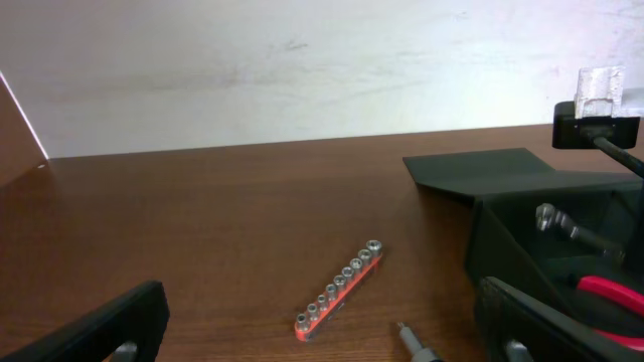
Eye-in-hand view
the red socket rail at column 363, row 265 sideways distance from gripper (meters) = 0.041 right
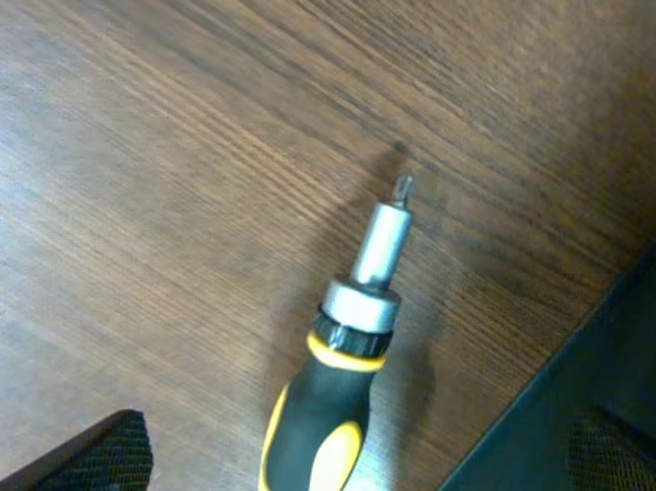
the yellow-handled screwdriver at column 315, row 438 sideways distance from gripper (meters) = 0.013 left
